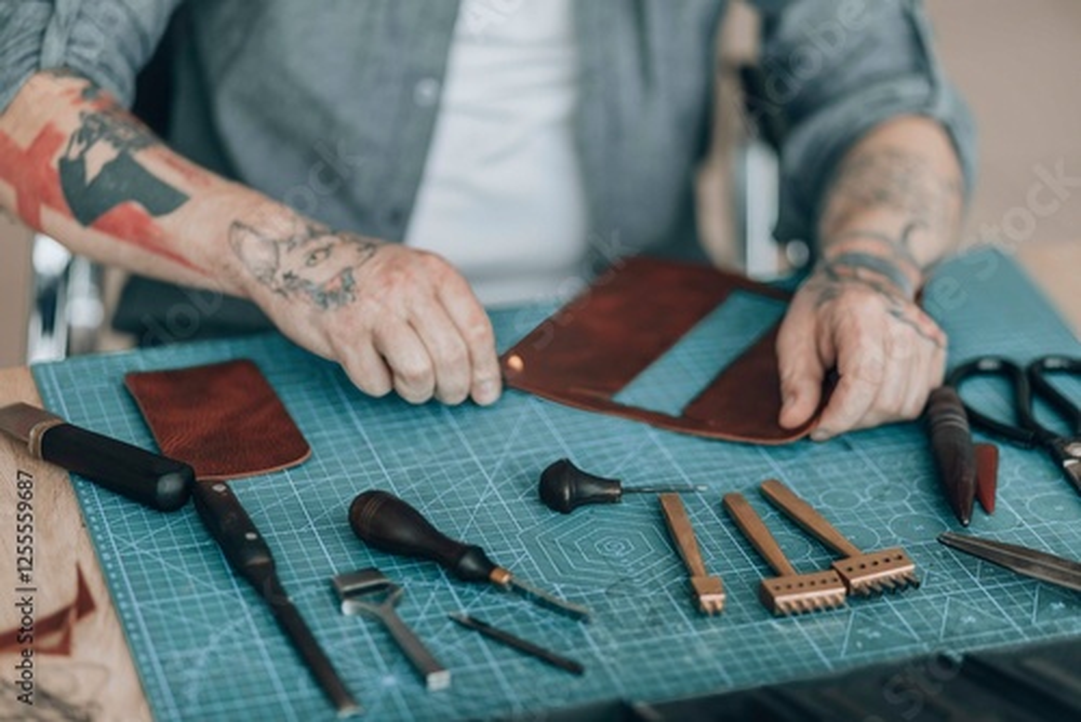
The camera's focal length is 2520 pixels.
the depth at the metal edge tool @ x=383, y=610 (inches)?
Approximately 41.4 inches

the depth at the leather tool with black handle @ x=437, y=547 (inches)?
Approximately 42.5 inches

the depth at the surface at x=385, y=297 (inches)?
Approximately 47.3 inches

the depth at the surface at x=952, y=526 (inches)?
Approximately 44.8 inches

